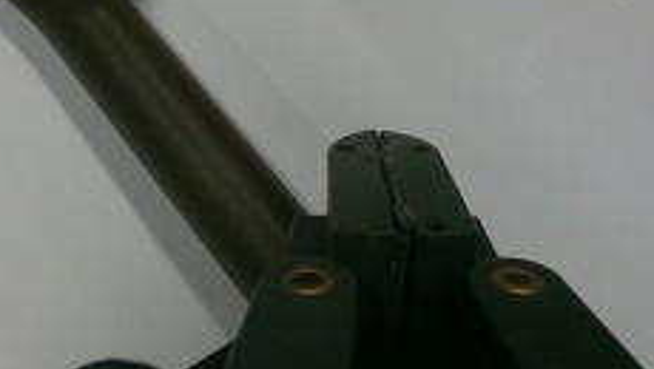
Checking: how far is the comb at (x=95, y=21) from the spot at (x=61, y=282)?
I get 2.1 in.
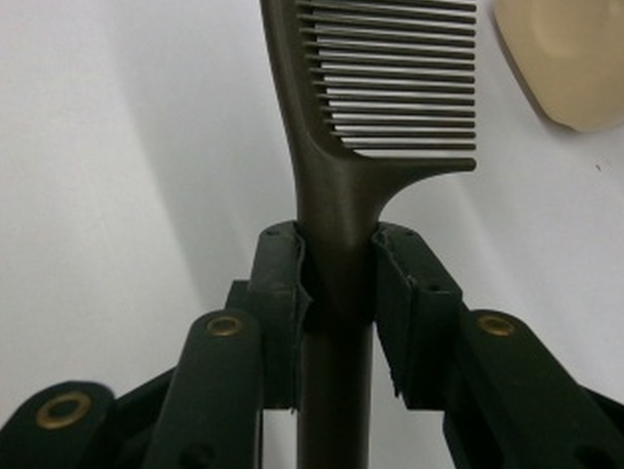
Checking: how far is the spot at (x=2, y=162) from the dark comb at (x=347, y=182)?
I get 5.9 in.
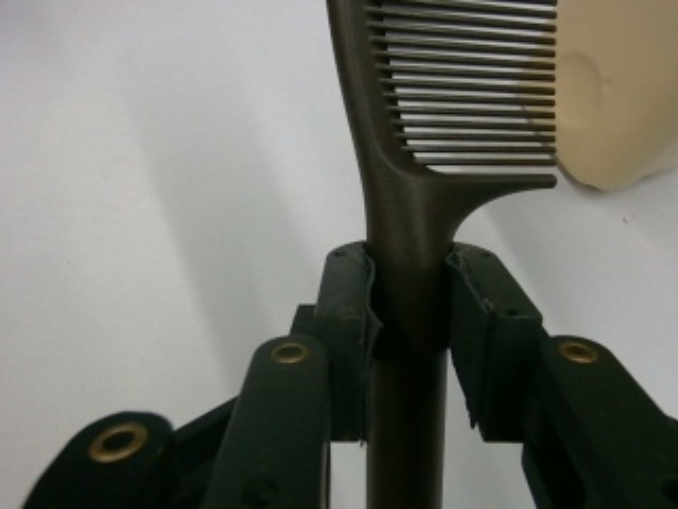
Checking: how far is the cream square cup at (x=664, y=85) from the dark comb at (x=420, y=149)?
I get 5.0 in.
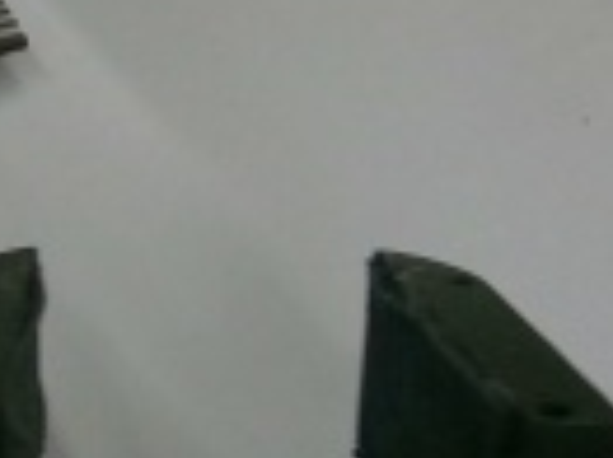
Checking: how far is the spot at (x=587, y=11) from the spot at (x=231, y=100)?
I get 3.2 in.
